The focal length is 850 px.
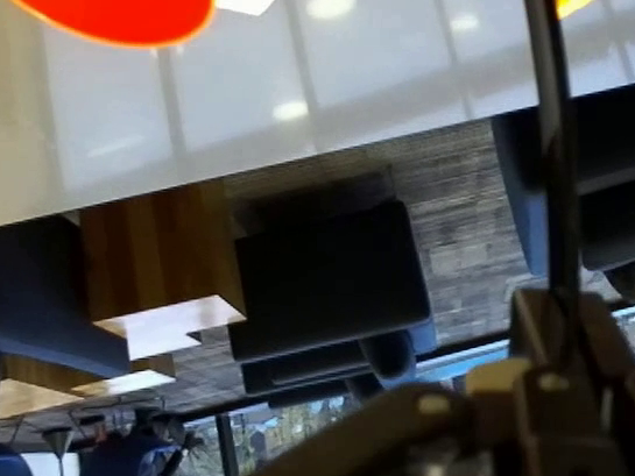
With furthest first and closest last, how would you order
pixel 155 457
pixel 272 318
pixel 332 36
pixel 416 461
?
pixel 155 457 → pixel 272 318 → pixel 332 36 → pixel 416 461

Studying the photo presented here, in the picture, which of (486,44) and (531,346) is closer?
(531,346)

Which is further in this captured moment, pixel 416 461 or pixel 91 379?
pixel 91 379

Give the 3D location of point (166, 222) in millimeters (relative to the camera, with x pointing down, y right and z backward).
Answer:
(-45, -458, -2694)

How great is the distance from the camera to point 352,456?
0.349ft

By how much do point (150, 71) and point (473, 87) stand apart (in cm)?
21.9

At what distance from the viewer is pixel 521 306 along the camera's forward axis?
0.156 m

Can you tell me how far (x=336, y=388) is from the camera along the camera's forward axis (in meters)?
4.224

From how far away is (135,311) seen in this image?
2.566 meters

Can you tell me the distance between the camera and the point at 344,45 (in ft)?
1.667

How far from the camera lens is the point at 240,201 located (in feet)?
10.694

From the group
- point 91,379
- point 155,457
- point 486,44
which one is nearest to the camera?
point 486,44

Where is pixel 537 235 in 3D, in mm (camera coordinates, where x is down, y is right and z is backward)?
(-7, 584, -2218)

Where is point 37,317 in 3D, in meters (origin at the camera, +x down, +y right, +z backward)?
(0.203, -0.704, -2.263)

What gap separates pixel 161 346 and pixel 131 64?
9.119 feet

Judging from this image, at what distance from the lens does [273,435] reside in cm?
666.8

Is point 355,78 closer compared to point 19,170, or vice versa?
point 355,78

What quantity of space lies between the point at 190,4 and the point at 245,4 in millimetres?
108

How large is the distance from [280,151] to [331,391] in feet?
12.649

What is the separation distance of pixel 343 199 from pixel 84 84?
9.533ft

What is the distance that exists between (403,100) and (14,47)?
0.812ft

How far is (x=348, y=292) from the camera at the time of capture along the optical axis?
301.9 centimetres

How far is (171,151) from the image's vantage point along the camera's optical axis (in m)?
0.603
